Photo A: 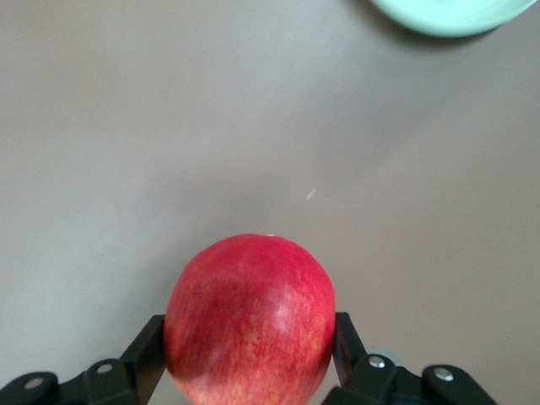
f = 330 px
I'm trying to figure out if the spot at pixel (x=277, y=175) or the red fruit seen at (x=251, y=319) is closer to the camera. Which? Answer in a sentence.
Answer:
That's the red fruit seen at (x=251, y=319).
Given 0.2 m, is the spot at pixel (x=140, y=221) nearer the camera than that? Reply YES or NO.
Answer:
NO
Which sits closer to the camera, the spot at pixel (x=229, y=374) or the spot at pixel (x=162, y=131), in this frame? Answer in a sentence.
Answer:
The spot at pixel (x=229, y=374) is closest.
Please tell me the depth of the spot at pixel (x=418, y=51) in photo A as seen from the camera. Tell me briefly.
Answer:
Approximately 0.314 m.
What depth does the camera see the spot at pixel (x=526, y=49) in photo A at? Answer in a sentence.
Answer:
That's 0.321 m.
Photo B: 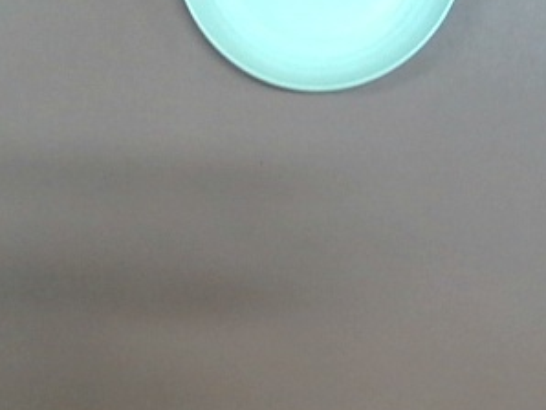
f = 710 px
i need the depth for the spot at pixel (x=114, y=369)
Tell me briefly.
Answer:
Depth: 0.659 m.
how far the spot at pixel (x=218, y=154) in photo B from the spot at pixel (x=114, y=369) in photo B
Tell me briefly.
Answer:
Around 0.226 m.
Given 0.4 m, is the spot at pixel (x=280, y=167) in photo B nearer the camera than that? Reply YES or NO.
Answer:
NO
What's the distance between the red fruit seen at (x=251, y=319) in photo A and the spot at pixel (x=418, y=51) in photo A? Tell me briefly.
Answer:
About 0.313 m, straight-line.
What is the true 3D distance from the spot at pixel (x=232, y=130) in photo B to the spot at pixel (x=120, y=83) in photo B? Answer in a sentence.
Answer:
My estimate is 0.101 m.
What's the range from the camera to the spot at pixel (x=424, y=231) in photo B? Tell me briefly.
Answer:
Close to 0.608 m.
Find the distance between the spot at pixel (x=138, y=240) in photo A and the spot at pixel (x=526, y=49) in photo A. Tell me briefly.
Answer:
Best guess: 0.436 m.
